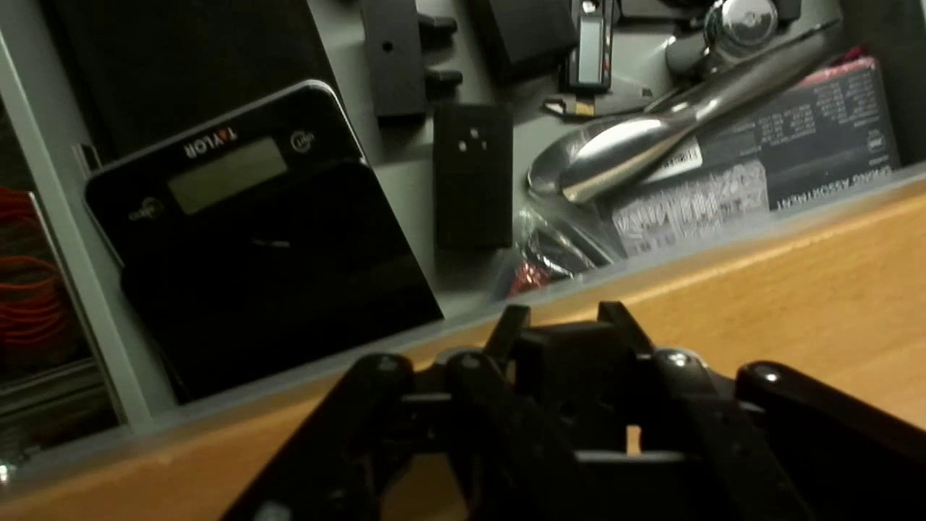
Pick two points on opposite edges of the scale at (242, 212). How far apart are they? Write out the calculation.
True span ≈ 14.6 cm
Edge pixels: (132, 303), (383, 194)
Span in pixels = √((383 − 132)² + (303 − 194)²) = 274 px
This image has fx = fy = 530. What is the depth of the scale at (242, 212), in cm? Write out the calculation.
Distance from the camera = focal length × true span ÷ span in pixels = 530 × 14.6 ÷ 274 = 28.2 cm
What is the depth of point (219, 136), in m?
0.294
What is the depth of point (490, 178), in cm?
30.9
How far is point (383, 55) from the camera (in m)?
0.305
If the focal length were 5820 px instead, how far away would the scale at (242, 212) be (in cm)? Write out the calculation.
Distance from the camera = focal length × true span ÷ span in pixels = 5820 × 14.6 ÷ 274 = 310.1 cm
